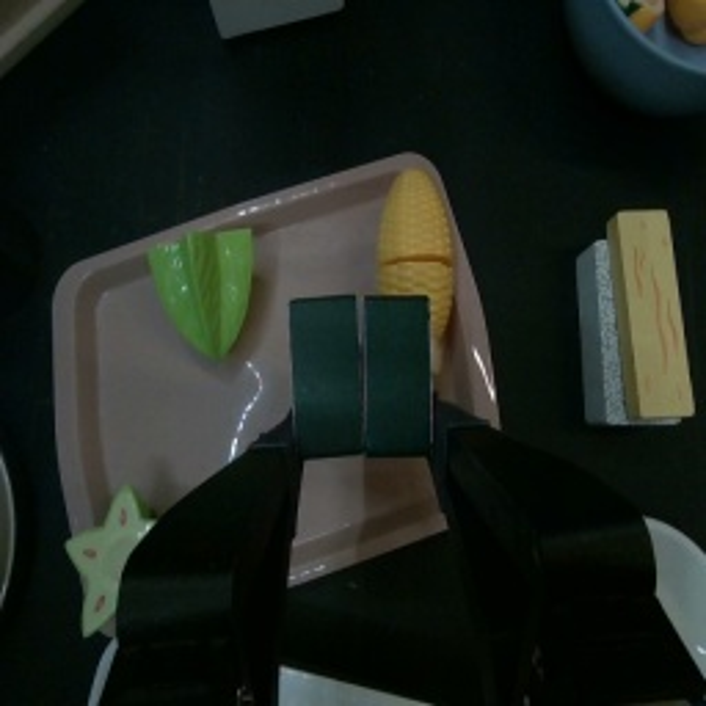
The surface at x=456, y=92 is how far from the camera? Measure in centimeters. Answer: 23.3 cm
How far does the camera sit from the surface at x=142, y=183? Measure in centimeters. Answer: 23.2 cm
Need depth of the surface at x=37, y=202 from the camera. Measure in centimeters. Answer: 23.1 cm
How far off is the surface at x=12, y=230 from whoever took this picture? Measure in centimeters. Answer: 21.4 cm
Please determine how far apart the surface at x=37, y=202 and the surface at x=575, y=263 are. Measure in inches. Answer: 11.3 in
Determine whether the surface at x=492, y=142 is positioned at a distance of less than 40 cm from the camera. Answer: yep
